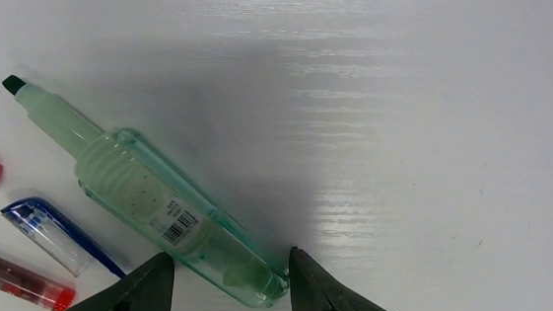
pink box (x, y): pink box not found
